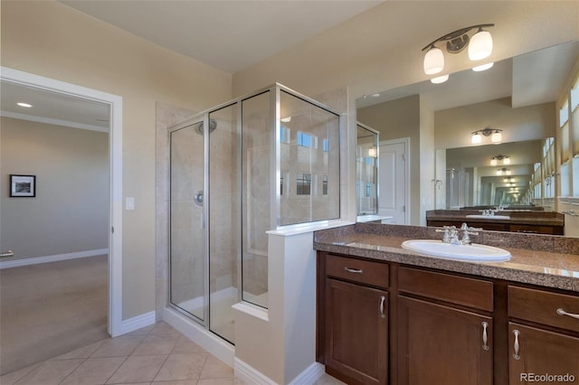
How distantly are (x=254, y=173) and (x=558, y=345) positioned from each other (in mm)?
2085

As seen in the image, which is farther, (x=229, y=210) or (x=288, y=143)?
(x=229, y=210)

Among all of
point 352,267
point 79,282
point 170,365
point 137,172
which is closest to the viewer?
point 352,267

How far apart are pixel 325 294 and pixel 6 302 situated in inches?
147

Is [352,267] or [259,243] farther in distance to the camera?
[259,243]

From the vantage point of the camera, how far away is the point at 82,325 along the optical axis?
2424mm

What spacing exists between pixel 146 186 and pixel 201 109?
1.09 meters

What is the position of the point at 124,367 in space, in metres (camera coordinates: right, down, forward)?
(-1.19, 1.26, 1.84)

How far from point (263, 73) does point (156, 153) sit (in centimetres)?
142

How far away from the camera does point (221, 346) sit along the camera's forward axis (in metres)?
1.94

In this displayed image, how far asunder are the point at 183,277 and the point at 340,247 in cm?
184

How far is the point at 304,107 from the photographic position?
2.10m

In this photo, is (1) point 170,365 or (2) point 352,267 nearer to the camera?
(2) point 352,267

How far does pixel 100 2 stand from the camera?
1.97 metres

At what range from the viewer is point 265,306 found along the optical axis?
1719mm

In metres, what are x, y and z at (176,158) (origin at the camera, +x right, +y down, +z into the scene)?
(-1.17, -0.35, 2.66)

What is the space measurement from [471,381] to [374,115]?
1738mm

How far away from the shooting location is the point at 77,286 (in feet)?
11.4

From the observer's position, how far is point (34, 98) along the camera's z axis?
3.61m

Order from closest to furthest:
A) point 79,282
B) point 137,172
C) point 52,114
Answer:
1. point 137,172
2. point 79,282
3. point 52,114

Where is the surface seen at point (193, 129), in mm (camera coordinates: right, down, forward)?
(-954, -623, 2529)

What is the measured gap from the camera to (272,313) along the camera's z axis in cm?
156

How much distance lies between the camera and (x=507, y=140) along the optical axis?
1600mm
